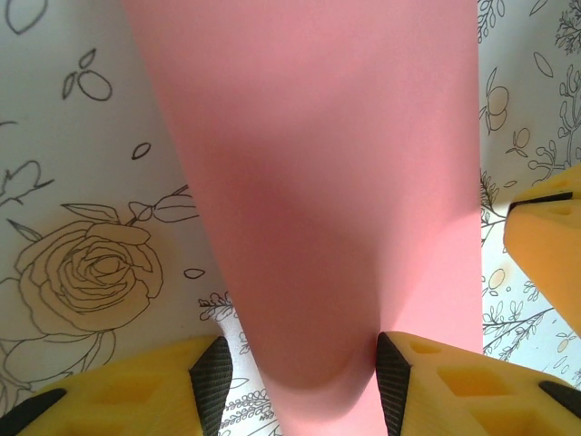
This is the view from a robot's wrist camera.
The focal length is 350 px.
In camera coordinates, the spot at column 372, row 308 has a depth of 0.105 meters.
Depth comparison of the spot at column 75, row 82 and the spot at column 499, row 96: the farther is the spot at column 499, row 96.
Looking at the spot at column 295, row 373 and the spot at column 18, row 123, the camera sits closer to the spot at column 18, row 123.
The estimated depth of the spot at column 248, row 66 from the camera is 0.070 meters.
